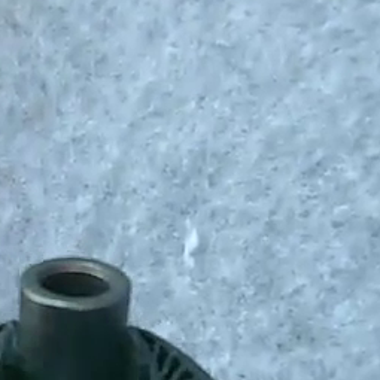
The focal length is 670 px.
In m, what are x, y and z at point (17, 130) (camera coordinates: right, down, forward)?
(-0.054, -0.019, 0.206)

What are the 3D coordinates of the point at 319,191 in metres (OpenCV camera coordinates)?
(0.032, 0.000, 0.173)

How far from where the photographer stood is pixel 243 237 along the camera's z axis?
0.581ft

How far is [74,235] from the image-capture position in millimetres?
194

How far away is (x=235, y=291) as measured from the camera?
6.91 inches

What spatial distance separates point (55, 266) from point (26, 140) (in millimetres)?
93

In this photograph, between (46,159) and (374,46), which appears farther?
(46,159)

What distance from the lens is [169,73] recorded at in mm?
191

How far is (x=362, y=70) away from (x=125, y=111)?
6.4 centimetres

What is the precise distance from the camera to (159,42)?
19.4 centimetres

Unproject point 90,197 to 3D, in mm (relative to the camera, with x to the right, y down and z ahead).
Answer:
(-29, 2, 194)

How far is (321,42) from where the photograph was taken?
17.8 centimetres

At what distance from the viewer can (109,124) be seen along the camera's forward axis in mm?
195

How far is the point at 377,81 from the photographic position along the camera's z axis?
17.2 cm

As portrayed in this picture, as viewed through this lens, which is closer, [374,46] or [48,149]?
[374,46]

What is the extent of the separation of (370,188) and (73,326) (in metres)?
0.091

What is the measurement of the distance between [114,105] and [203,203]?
1.60 inches

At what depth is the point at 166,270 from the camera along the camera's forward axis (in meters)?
0.183

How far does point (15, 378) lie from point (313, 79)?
0.108 m

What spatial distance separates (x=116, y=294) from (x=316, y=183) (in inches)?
3.04
